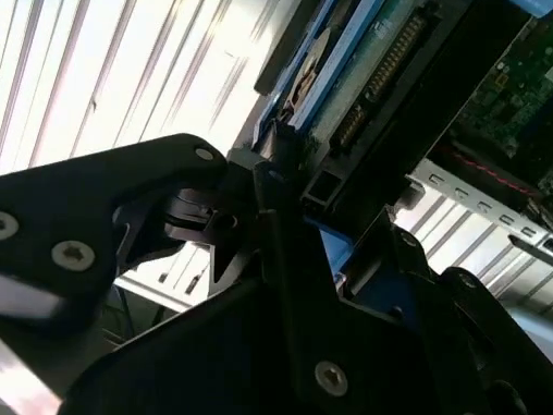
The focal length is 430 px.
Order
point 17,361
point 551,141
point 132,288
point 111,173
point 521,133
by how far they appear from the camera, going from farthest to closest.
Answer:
1. point 132,288
2. point 521,133
3. point 551,141
4. point 111,173
5. point 17,361

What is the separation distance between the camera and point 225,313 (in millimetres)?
75

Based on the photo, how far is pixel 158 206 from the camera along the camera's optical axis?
0.102 metres

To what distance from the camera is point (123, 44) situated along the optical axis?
43.9 centimetres

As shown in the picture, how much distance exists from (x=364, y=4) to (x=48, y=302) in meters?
0.122

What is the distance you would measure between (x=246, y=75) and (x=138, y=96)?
0.120m

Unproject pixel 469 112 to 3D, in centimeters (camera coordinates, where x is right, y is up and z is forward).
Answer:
(19.9, 9.7, 43.3)

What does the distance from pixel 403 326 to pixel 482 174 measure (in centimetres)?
25.7

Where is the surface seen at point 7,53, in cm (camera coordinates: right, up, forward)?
(-28.2, 16.1, 45.3)

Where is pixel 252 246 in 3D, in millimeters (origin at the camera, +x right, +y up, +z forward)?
(-5, -9, 97)

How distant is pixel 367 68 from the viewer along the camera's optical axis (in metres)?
0.115

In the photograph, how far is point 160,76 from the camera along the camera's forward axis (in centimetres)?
45.5

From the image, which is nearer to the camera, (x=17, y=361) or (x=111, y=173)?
(x=17, y=361)

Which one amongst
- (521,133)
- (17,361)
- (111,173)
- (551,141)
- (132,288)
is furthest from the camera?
(132,288)

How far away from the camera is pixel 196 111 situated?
0.471 meters

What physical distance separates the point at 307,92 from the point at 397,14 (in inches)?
2.25

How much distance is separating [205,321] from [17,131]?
52.3cm

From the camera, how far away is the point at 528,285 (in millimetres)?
568

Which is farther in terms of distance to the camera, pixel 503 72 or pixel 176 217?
pixel 503 72

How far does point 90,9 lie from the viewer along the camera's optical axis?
1.390 feet

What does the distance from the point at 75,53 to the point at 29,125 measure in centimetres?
10.8

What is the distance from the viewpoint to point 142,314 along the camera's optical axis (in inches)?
66.78

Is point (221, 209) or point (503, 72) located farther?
point (503, 72)
